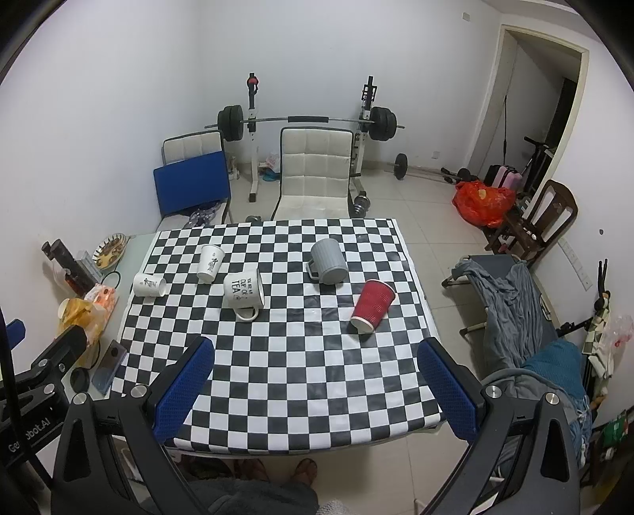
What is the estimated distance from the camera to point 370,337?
58.7 cm

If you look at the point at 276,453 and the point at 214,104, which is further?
the point at 214,104

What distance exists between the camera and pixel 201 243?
758 mm

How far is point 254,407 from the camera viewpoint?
0.46 meters

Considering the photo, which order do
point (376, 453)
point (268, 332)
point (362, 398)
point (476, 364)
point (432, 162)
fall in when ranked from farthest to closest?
point (432, 162), point (476, 364), point (376, 453), point (268, 332), point (362, 398)

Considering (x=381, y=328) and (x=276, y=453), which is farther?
(x=381, y=328)

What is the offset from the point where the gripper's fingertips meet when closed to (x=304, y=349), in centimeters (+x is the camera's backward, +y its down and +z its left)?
(-43.3, 15.5, 2.7)

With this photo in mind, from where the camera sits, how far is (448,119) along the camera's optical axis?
6.848 ft

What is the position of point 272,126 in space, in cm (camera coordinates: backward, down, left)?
(-205.8, -136.7, 41.6)

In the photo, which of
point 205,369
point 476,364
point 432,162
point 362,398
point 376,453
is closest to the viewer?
point 205,369

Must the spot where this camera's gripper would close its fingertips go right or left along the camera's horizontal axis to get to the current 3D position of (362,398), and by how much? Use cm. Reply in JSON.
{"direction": "right", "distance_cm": 10.5}

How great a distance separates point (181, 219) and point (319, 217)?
826mm

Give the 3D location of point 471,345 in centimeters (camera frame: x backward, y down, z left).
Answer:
(-132.4, 50.5, -103.0)

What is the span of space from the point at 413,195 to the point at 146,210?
235.6 cm

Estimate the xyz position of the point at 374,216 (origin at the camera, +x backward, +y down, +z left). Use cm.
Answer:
(-205.4, -45.4, -51.4)

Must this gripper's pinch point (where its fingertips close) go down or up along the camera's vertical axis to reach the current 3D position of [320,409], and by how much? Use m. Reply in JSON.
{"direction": "down", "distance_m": 0.271}

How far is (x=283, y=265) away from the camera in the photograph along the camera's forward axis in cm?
71.4

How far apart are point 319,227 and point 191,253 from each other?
1.445ft

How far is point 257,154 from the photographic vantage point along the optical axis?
211.9cm

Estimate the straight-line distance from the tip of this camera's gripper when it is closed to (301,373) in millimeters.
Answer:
445

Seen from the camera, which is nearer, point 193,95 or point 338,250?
point 338,250

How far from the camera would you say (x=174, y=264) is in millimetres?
697

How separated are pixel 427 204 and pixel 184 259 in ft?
7.48

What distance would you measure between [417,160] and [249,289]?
275.7cm

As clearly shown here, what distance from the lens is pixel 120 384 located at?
0.44 meters

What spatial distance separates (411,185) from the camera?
2462 millimetres

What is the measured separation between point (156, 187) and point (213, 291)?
1.01 metres
